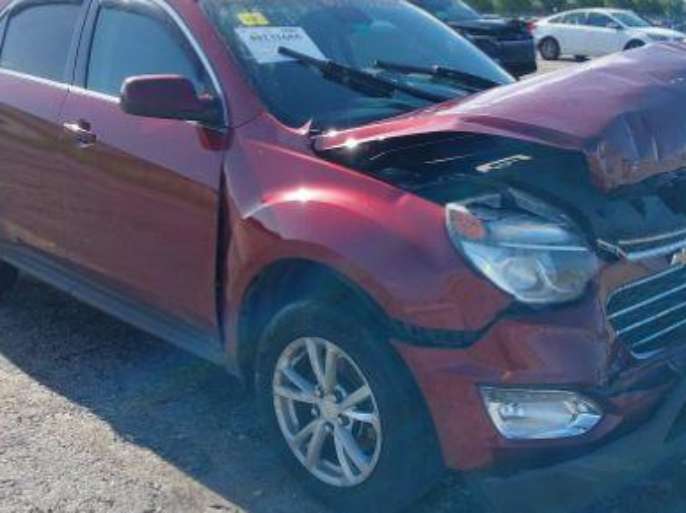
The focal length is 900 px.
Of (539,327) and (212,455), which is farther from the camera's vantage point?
(212,455)

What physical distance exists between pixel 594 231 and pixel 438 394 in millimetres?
750

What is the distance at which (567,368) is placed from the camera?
105 inches

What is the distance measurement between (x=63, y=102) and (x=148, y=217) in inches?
34.8

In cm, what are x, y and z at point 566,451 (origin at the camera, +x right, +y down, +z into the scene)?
(67, 59, 268)

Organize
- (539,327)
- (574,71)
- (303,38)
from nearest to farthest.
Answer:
1. (539,327)
2. (574,71)
3. (303,38)

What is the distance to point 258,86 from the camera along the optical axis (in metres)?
3.54

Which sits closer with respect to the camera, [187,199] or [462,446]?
[462,446]

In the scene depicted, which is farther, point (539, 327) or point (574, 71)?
point (574, 71)

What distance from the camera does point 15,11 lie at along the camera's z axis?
4890 mm

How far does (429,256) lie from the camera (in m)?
2.78

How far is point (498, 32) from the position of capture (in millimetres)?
13948

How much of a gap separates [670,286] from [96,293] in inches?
102

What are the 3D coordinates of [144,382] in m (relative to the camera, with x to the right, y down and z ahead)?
(-0.97, 0.62, 4.41)

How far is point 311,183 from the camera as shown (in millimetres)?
3167

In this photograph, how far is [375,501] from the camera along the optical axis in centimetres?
306

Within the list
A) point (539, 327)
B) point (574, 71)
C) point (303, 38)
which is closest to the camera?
point (539, 327)

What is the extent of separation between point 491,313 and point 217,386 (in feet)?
6.64

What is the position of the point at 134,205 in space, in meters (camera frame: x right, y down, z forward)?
(-0.90, -0.22, 3.88)

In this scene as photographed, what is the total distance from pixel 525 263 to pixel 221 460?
5.30 feet

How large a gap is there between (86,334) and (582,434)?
318cm

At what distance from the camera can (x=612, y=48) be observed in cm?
2315

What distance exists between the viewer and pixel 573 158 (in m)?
3.18
